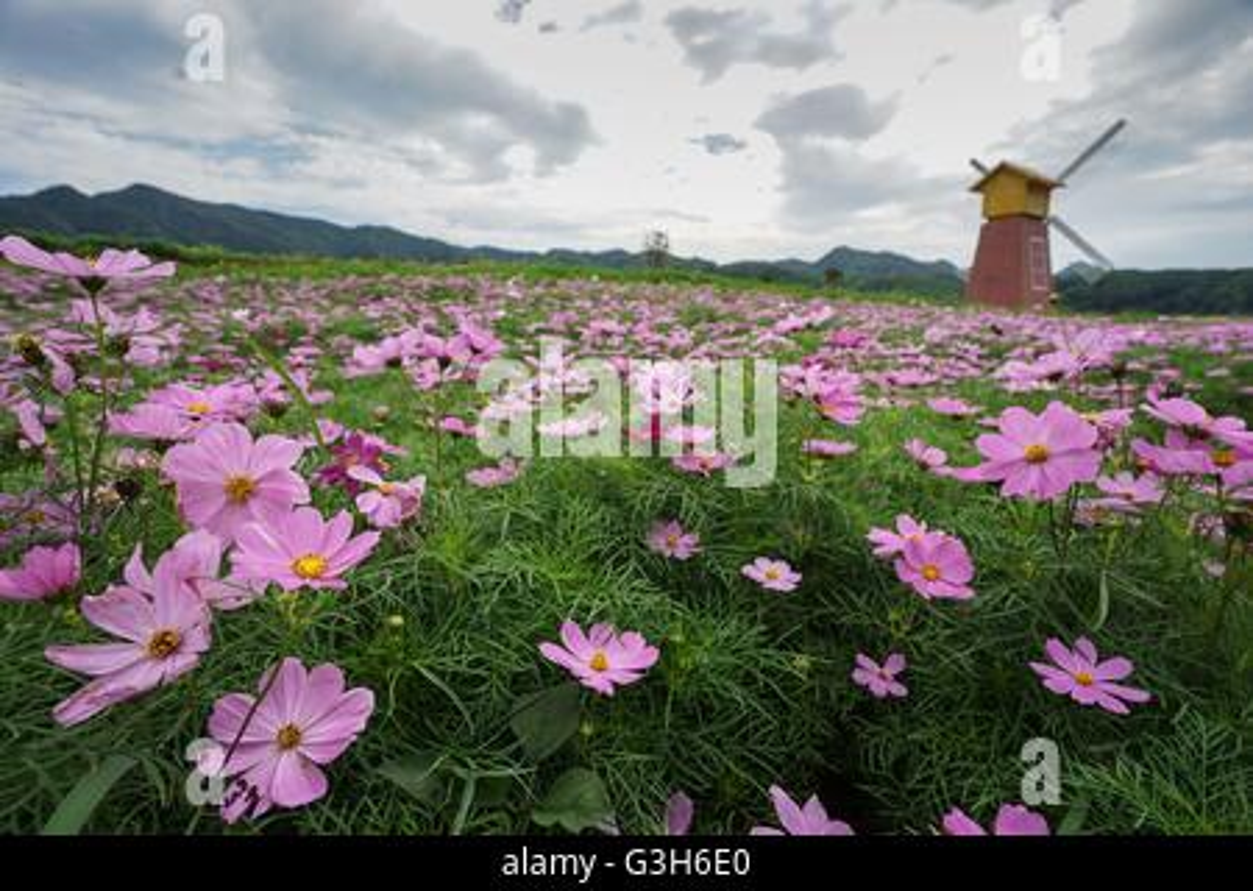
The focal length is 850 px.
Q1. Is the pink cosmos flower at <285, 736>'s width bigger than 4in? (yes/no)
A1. No.

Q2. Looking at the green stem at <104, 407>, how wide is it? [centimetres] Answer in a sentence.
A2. From the image, the width of the green stem at <104, 407> is estimated at 0.3cm.

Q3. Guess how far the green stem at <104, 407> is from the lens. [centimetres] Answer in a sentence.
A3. The camera is separated from the green stem at <104, 407> by 43.3cm.

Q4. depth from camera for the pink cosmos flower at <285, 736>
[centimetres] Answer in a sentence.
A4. From the lens, the pink cosmos flower at <285, 736> is about 34.2cm away.

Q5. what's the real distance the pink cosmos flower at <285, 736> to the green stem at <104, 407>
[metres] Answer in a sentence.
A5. In the real scene, the pink cosmos flower at <285, 736> and the green stem at <104, 407> are separated by 0.208m, point to point.

